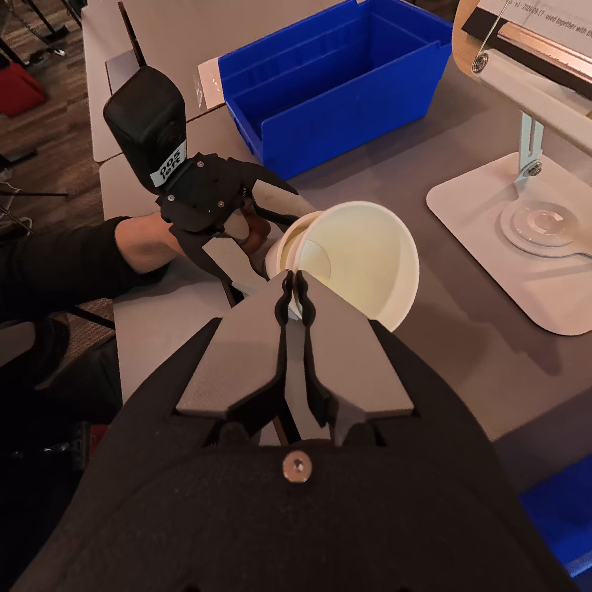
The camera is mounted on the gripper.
Q1. Estimate how far from the lens point column 387, row 94 is. Give it in centimeters. Leave out the unit.
A1. 34.1

Q2. Estimate how far from the lens point column 237, row 311 is. Give it in centimeters. Leave out the unit.
A2. 9.9

Q3. Estimate how far from the lens point column 380, row 358 is. Give it in centimeters. Leave out the unit.
A3. 7.9

Q4. Estimate how far from the lens point column 67, row 83 is. Give it in centimeters. Leave out the unit.
A4. 276.5

Q5. Estimate how far from the lens point column 219, row 182 is. Give it in centimeters. Leave out the unit.
A5. 21.9

